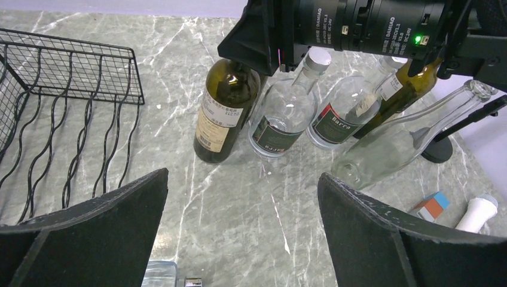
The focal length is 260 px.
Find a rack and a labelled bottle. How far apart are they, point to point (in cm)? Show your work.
Rack: pixel (64, 69), depth: about 50.4 cm
Labelled bottle: pixel (286, 112), depth: about 41.1 cm
Offset across the image: about 43.6 cm
Depth offset = 50.4 - 41.1 = 9.3 cm
Total distance = sqrt(offset across the image^2 + depth offset^2) = sqrt(43.6^2 + 9.3^2) = 44.6 cm
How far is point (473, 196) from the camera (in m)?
0.622
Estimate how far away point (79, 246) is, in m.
0.074
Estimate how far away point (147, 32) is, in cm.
60.0
